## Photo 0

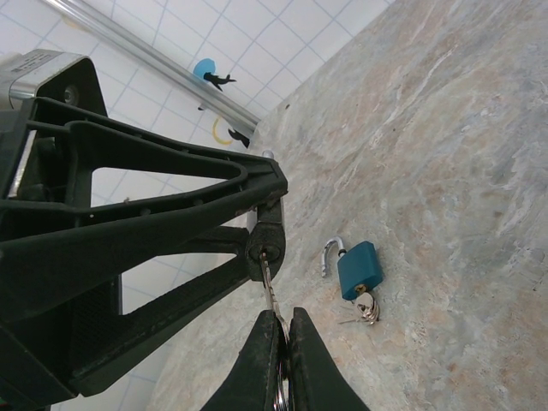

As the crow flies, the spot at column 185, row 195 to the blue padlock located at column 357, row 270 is 0.196 m.
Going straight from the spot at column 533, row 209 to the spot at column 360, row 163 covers 0.181 m.
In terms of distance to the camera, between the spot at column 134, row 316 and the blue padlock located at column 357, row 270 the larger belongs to the blue padlock located at column 357, row 270.
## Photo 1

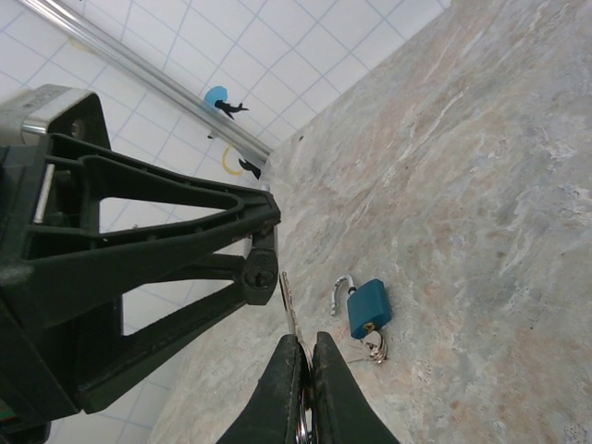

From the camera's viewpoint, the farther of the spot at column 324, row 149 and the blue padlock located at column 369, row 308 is the spot at column 324, row 149.
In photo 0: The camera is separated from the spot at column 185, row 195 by 0.092 m.
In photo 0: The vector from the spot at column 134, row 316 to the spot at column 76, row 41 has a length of 0.767 m.
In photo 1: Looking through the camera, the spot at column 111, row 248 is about 0.091 m away.
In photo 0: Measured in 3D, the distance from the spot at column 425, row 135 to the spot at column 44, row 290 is 0.292 m.
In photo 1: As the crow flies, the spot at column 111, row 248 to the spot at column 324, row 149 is 0.498 m.
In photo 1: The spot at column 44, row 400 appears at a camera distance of 0.105 m.
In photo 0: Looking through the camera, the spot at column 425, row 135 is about 0.288 m away.
